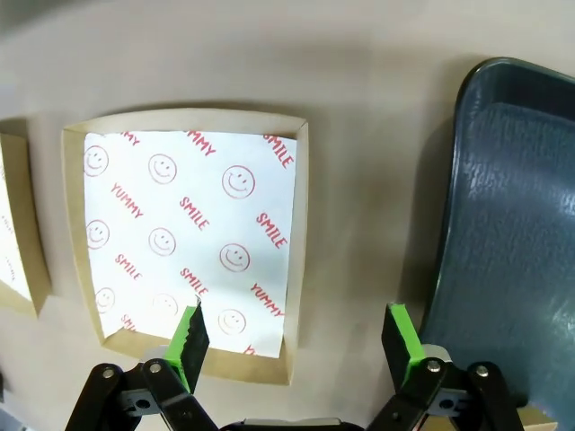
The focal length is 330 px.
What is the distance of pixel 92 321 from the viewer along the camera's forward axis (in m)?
0.180

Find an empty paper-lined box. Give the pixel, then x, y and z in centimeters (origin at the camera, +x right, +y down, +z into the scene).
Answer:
(188, 224), at (-5.7, 0.1, 18.1)

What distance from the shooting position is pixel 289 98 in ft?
0.508

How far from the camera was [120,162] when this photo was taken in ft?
0.567

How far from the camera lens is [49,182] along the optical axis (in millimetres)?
187

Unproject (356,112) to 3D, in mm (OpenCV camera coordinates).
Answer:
(34, -55, 153)

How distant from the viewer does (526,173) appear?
0.144 metres

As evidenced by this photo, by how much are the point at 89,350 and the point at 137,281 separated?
0.360ft

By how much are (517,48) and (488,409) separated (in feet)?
0.573

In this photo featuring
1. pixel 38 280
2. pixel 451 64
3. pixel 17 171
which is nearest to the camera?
pixel 451 64

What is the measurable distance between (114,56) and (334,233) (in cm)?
16.5

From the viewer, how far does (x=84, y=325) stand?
22.4 cm

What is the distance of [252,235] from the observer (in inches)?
7.03

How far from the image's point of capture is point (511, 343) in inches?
6.94

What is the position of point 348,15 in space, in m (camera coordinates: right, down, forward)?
(0.030, -0.103, 0.138)

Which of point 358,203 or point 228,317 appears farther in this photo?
point 228,317

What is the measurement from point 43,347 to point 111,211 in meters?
0.204

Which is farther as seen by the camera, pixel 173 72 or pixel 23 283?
pixel 23 283
